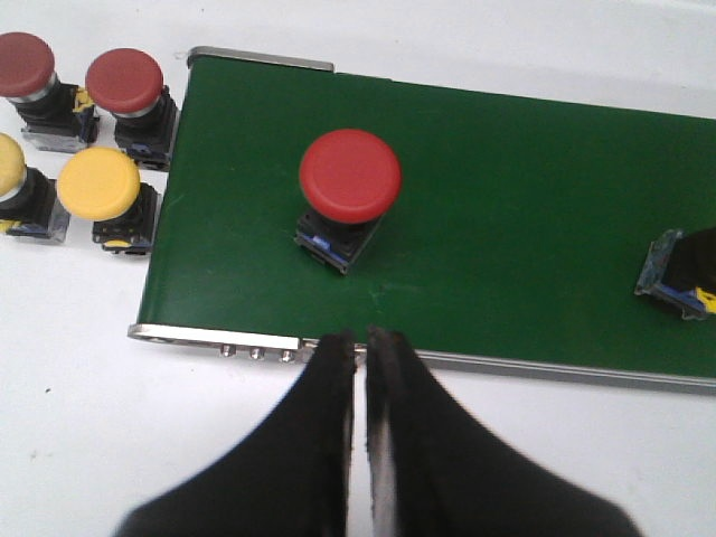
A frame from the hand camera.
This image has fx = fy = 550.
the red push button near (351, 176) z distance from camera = 21.1cm
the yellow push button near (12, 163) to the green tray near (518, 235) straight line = 25.2cm
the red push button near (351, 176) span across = 3.9cm
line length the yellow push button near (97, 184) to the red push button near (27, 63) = 7.8cm
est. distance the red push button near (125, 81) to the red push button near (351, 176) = 14.9cm
